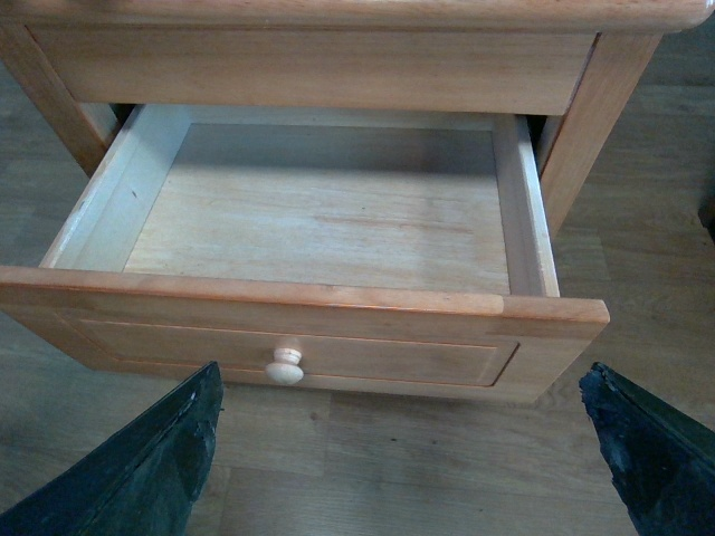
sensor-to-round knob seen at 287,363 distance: 28.9cm
